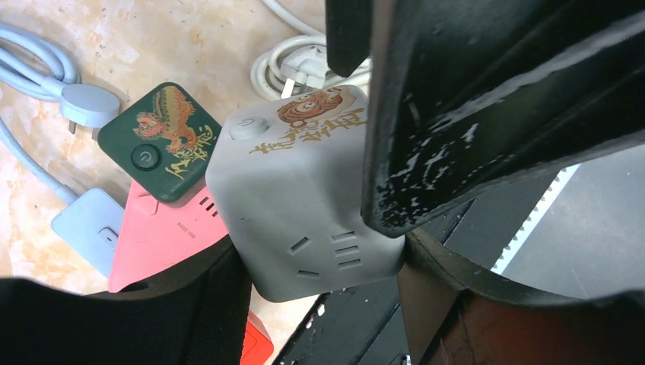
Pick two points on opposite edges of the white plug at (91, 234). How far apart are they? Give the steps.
Physical size ≈ 4.3 cm
Opposite edges: (77, 251), (118, 205)
Size in the image = √((118 - 77)² + (251 - 205)²) = 62 px
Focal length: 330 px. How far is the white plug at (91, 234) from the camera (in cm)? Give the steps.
Distance from the camera = focal length × physical size / size in the image = 330 × 4.3 / 62 = 22.9 cm
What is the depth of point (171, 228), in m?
0.234
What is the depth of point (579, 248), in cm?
31.1
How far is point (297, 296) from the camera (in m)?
0.115
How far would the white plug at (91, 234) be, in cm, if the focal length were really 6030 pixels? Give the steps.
Distance from the camera = focal length × physical size / size in the image = 6030 × 4.3 / 62 = 418.2 cm
